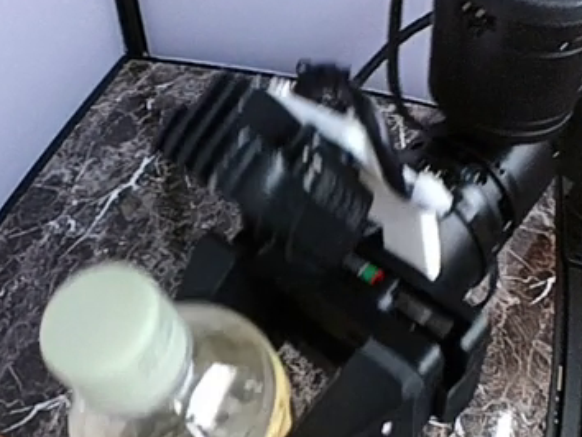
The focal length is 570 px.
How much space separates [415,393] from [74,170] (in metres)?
0.699

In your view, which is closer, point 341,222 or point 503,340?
point 341,222

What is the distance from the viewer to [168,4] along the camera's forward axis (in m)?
0.924

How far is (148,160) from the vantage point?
2.502 feet

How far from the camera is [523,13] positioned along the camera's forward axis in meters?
0.146

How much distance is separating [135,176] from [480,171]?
61.1 cm

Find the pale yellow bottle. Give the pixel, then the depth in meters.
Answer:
[178,424], 0.140 meters

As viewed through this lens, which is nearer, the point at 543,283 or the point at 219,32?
the point at 543,283

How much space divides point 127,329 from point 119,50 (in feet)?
3.068

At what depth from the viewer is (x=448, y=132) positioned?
0.683 feet

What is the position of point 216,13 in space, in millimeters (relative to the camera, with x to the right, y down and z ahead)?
(-118, -350, 916)

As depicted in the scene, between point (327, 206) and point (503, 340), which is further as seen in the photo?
point (503, 340)

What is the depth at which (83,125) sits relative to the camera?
817mm

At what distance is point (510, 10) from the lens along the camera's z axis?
0.147 m

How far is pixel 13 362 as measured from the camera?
0.553 metres

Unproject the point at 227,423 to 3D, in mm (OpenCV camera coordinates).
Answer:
(-16, 55, 144)

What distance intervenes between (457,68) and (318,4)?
2.410 ft

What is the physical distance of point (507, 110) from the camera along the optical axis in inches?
6.92
